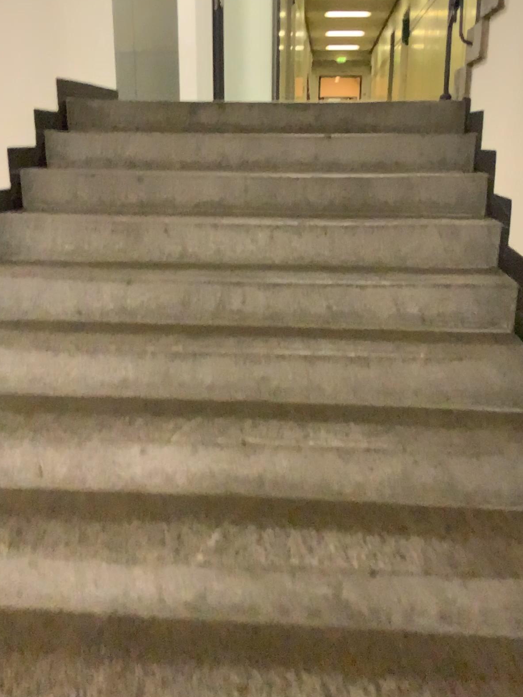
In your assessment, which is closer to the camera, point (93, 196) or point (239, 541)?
point (239, 541)

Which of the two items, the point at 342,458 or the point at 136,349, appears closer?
the point at 342,458

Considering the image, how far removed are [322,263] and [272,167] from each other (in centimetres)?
63

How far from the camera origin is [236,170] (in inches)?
116

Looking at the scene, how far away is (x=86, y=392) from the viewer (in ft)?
6.96

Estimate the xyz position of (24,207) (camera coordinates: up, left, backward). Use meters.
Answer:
(0.59, 0.99, -2.91)

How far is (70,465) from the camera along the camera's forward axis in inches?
76.0

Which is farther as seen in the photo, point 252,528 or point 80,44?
point 80,44

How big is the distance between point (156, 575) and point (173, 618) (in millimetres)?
113

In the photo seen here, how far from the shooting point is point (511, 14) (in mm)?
2347

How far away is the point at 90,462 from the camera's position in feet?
6.34

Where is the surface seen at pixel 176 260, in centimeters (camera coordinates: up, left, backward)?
(34, 32, -265)

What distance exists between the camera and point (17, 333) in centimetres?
243

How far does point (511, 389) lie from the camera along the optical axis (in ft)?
6.80

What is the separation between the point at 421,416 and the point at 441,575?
1.82 feet

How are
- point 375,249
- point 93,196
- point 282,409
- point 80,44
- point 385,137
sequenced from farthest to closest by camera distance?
point 80,44 → point 385,137 → point 93,196 → point 375,249 → point 282,409

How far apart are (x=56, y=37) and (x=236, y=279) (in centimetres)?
165

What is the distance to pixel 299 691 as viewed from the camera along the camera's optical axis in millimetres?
1494

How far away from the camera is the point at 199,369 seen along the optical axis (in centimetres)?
217

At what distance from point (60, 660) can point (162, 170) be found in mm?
1997

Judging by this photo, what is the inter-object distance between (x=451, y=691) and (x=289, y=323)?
122 cm

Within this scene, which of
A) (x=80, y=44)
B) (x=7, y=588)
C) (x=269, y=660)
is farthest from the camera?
(x=80, y=44)

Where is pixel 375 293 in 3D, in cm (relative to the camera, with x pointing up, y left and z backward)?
(19, -39, -241)
